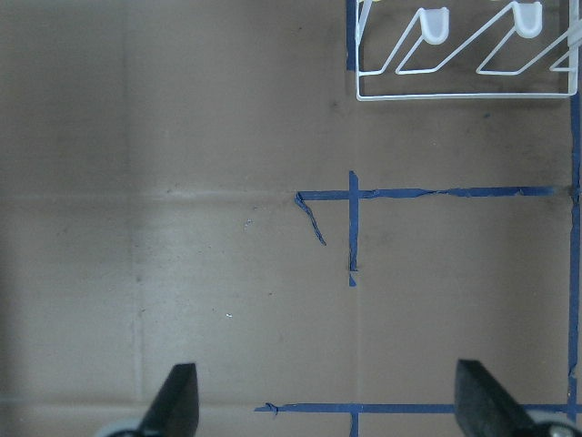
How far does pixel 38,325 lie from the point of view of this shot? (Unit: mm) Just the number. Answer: 492
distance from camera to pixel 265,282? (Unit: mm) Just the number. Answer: 477
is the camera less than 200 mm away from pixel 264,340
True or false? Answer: false
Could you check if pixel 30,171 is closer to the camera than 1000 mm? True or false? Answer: true
